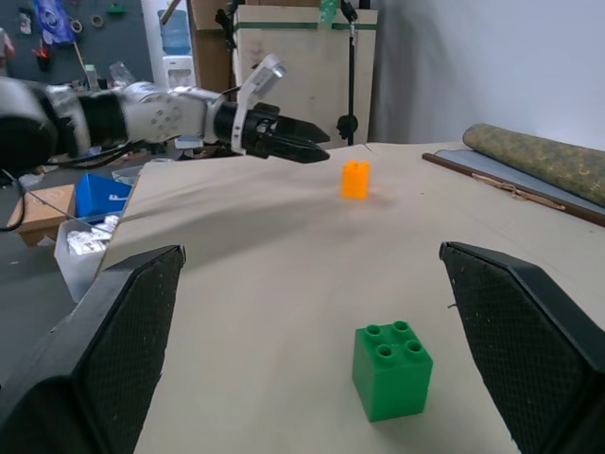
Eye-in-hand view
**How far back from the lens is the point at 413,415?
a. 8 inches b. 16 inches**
a.

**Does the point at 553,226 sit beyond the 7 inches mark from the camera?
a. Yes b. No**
a.

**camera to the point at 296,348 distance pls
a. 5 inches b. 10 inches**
b.

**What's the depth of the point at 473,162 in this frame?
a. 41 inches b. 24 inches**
b.

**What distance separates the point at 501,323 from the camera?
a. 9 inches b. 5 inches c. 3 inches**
c.

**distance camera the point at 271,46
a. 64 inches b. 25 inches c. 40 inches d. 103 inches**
c.

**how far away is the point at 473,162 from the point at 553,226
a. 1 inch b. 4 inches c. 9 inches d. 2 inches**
c.

